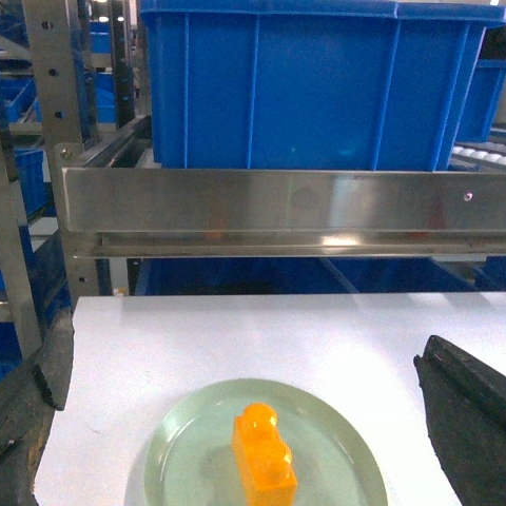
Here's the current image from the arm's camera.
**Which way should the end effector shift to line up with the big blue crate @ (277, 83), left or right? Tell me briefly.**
Confirmed: right.

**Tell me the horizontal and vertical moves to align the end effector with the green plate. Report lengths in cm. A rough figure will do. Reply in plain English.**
2 cm left and 25 cm down to line up with the green plate.

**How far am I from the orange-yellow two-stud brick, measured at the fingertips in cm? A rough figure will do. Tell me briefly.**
About 23 cm straight-line.

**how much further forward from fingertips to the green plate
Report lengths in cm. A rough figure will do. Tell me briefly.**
13 cm forward.

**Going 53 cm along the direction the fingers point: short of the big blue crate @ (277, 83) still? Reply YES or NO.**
NO

